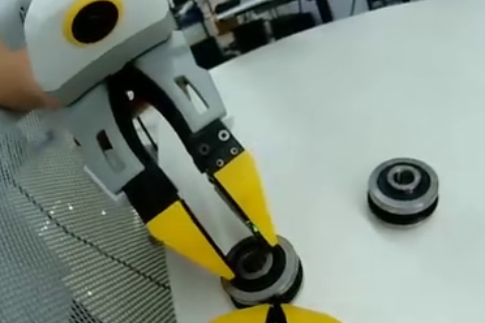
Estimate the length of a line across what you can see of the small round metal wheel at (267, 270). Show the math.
Actual size ≈ 3.3 cm
Opposite edges: (234, 272), (301, 269)
Size in the image = √((301 − 234)² + (272 − 269)²) = 67 px
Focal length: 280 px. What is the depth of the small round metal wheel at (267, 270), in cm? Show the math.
Depth = focal length × actual size ÷ size in the image = 280 × 3.3 ÷ 67 = 13.8 cm
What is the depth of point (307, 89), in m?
0.322
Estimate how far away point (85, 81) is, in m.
0.098
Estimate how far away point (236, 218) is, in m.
0.191
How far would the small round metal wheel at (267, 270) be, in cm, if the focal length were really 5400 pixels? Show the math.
Depth = focal length × actual size ÷ size in the image = 5400 × 3.3 ÷ 67 = 266.0 cm
